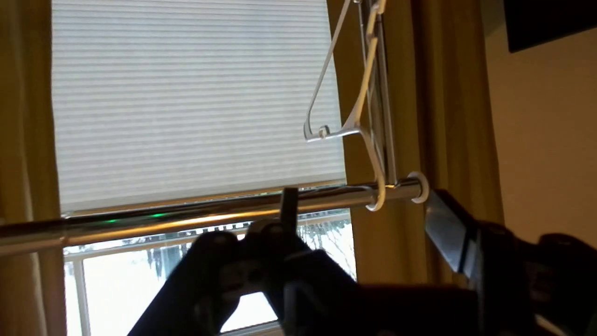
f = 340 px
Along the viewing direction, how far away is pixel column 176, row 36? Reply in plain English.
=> Looks like 1.11 meters.
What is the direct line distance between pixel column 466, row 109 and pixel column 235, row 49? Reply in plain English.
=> roughly 0.84 meters
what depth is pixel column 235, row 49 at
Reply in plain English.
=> I'd say 1.17 meters.
